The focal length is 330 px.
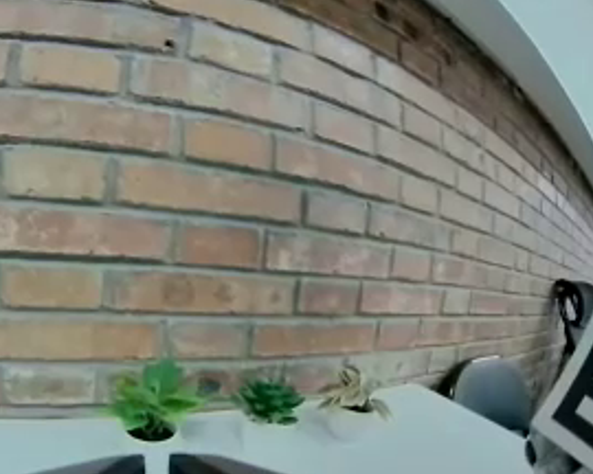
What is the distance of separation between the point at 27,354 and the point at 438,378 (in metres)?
0.746

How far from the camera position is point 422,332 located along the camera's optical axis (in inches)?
24.78

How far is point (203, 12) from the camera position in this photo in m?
0.358

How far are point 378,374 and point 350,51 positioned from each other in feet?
1.634

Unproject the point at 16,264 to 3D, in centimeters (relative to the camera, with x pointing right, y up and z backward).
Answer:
(-26.1, -1.8, -24.0)

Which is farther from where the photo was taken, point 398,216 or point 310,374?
point 398,216

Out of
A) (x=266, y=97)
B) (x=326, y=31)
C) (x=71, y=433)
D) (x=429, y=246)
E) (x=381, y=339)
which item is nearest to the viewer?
(x=71, y=433)

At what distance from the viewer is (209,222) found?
0.365 metres

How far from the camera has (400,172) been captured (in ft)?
1.835

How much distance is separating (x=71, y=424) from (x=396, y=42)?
72.3cm

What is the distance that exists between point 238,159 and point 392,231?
279mm

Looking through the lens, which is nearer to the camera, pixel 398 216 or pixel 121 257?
pixel 121 257

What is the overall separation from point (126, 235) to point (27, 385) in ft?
0.650

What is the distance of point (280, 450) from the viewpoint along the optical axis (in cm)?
32.7

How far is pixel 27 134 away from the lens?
9.71 inches

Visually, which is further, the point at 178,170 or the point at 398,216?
the point at 398,216

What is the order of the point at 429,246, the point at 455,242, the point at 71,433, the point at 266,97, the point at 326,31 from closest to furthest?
the point at 71,433
the point at 266,97
the point at 326,31
the point at 429,246
the point at 455,242

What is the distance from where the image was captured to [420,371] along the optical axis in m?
0.643

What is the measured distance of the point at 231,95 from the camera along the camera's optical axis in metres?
0.380

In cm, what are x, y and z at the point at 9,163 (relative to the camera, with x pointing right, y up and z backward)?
(-26.0, 8.5, -23.7)

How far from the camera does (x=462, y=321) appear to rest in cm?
72.2

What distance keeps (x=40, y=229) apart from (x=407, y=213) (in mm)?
524

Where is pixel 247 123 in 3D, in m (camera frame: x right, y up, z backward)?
(-0.052, 0.134, -0.394)
